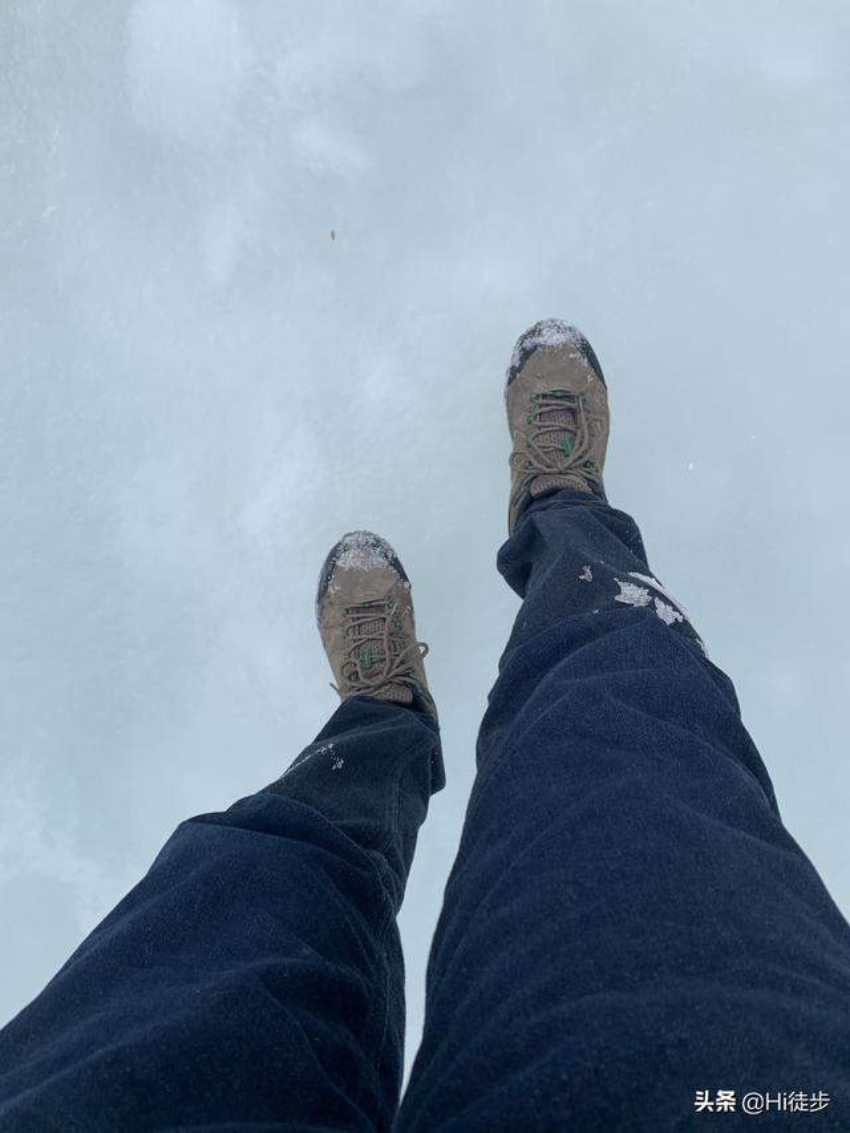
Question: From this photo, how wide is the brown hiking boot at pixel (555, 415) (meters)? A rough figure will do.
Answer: 0.10

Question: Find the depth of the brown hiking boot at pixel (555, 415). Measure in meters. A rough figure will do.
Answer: 1.35

